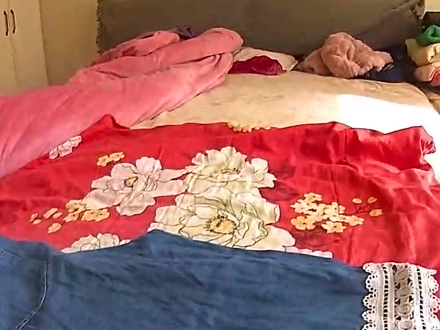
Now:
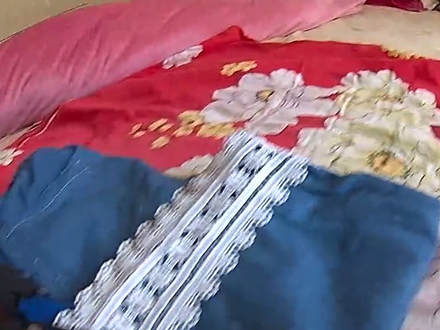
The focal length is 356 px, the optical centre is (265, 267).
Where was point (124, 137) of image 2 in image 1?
[25, 224]
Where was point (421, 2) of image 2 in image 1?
[280, 64]
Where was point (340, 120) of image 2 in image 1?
[186, 196]
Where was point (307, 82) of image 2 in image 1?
[164, 166]
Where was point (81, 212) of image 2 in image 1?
[5, 283]
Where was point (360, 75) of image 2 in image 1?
[207, 154]
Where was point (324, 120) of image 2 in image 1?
[175, 197]
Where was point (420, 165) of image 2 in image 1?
[246, 222]
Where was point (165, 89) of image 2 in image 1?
[53, 179]
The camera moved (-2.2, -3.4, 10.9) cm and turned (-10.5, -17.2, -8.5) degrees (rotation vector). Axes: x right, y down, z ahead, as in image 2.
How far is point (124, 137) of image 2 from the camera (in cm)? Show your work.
Same point in image 1: (25, 224)
Lens distortion: too large to triangulate
Depth ≈ 39.3 cm
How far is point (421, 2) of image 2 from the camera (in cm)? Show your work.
Same point in image 1: (280, 64)
Lens distortion: too large to triangulate
Depth ≈ 120.5 cm
